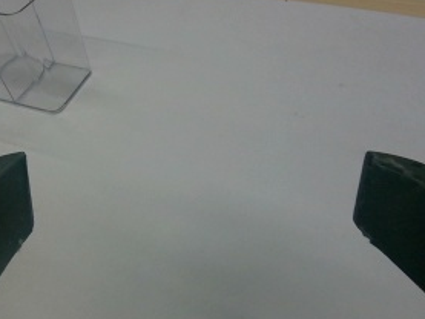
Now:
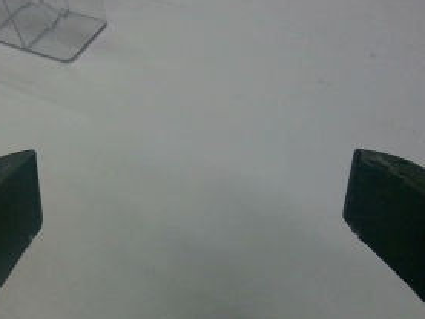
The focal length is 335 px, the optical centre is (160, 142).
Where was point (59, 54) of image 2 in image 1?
[46, 105]
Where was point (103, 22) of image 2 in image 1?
[87, 70]
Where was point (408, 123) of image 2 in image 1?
[382, 147]
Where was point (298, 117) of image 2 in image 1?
[278, 149]
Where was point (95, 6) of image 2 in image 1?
[79, 57]
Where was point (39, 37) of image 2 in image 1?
[27, 90]
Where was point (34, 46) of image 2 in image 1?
[23, 99]
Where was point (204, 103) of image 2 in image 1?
[188, 142]
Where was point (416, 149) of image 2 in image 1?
hidden
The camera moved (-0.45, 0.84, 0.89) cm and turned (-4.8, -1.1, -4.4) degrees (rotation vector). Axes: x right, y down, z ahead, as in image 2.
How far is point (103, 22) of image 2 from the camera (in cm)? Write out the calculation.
In image 1: (87, 70)
Lens distortion: small
Corrected for the turn = (87, 70) rotated by (4.8, 1.1, 4.4) degrees = (99, 35)
Shift in y = 35 − 22 = 13 px
Pixels from centre = 35 − 142 = -107 px
Depth = (focal length × move down − pixels from centre × move ahead) / shift = (335 × 0.84 − (-107) × 0.89) / 13 = (281.4 − (-95.23)) / 13 = 376.63 / 13 = 29.0 cm
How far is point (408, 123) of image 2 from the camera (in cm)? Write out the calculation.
In image 1: (382, 147)
Lens distortion: small
Corrected for the turn = (382, 147) rotated by (4.8, 1.1, 4.4) degrees = (391, 136)
Shift in x = 391 − 408 = -17 px
Pixels from centre = 391 − 160 = 231 px
Depth = (focal length × move right − pixels from centre × move ahead) / shift = (335 × (-0.45) − 231 × 0.89) / (-17) = (-150.75 − 205.59) / (-17) = -356.34 / (-17) = 21.0 cm
